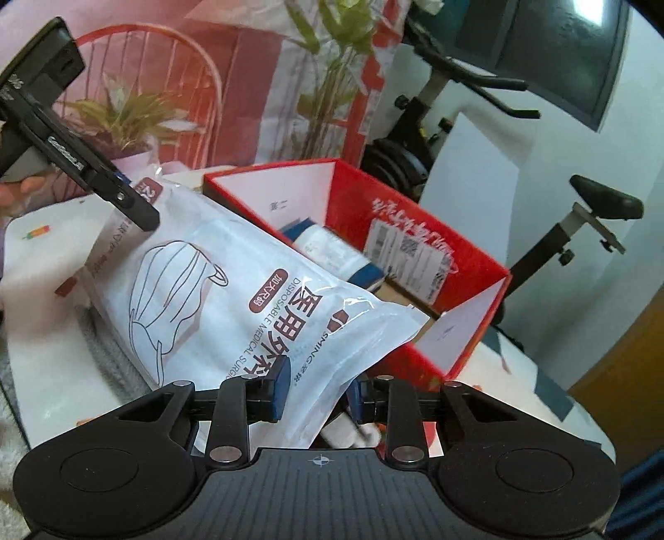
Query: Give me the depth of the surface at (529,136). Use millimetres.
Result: 817
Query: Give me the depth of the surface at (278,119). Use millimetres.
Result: 652
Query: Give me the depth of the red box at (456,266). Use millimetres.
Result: 375
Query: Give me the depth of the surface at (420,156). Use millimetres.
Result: 903
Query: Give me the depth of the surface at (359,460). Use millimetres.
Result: 56
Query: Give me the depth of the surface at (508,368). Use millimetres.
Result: 400
